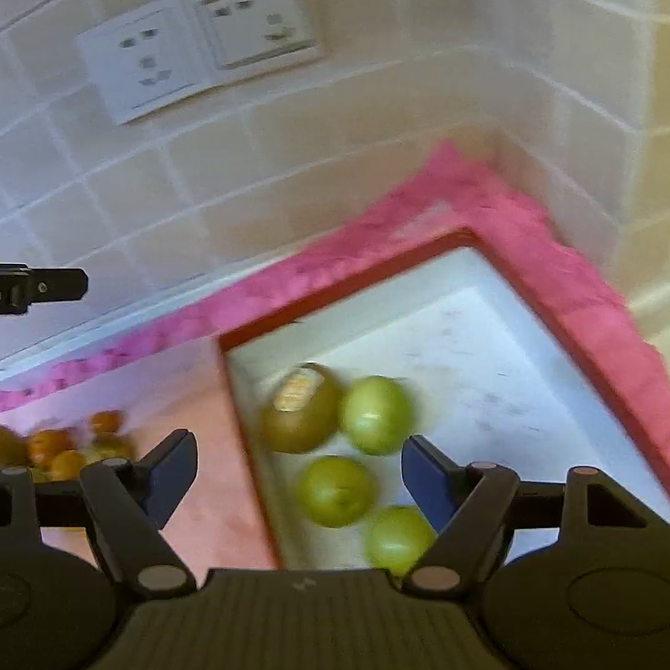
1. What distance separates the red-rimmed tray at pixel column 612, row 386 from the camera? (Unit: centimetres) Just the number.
23
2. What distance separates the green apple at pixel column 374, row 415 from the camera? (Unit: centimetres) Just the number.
29
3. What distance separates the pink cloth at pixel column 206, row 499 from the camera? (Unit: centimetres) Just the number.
33
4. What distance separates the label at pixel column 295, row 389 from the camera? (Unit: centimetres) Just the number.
31
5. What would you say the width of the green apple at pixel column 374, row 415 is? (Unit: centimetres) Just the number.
5
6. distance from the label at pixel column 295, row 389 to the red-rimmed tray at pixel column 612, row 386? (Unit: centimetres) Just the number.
20
